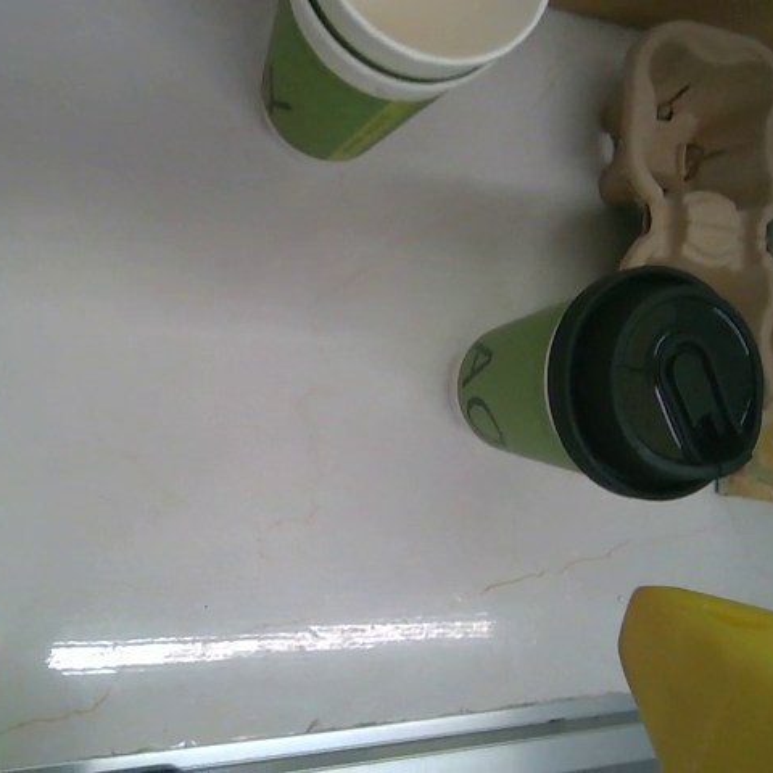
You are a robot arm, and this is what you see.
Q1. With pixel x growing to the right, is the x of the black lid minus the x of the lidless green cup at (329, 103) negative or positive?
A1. positive

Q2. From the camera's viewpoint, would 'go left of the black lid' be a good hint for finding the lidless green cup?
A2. yes

